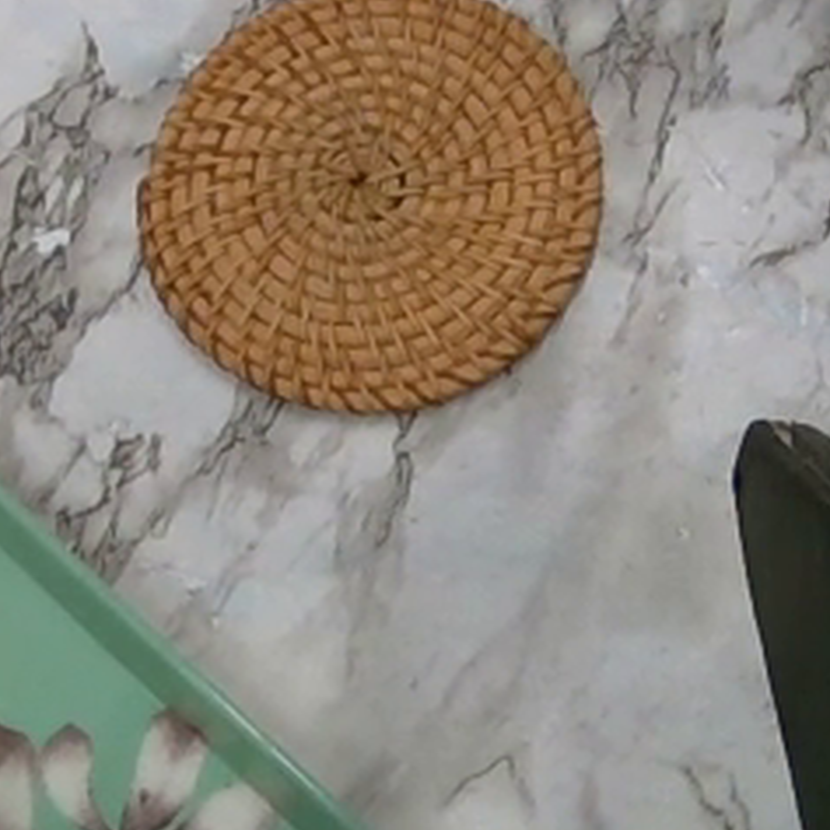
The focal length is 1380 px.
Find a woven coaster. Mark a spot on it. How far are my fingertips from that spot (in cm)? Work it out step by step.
Where the fingertips would meet: at (348, 459), depth ≈ 14.9 cm
Woven coaster: at (376, 183), depth ≈ 31.6 cm
Forward = object depth − fingertip depth = 31.6 − 14.9 = 16.7 cm
Right of the fingertips ≈ -0.2 cm
Down from the fingertips ≈ -4.2 cm
Distance = √(forward² + right² + down²) = √(16.7² + (-0.2)² + (-4.2)²) = 17.2 cm
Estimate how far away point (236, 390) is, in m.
0.31
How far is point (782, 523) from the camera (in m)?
0.13
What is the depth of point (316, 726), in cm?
28.4
